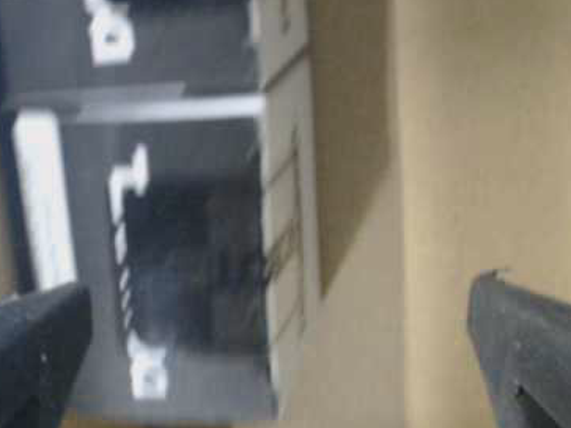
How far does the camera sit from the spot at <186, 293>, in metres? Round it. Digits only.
0.18
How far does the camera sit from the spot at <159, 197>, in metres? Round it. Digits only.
0.18
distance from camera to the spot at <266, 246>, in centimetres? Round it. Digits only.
18
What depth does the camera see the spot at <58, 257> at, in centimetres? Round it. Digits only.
19
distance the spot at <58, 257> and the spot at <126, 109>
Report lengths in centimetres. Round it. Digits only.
3
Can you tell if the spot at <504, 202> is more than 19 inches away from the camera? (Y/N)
N
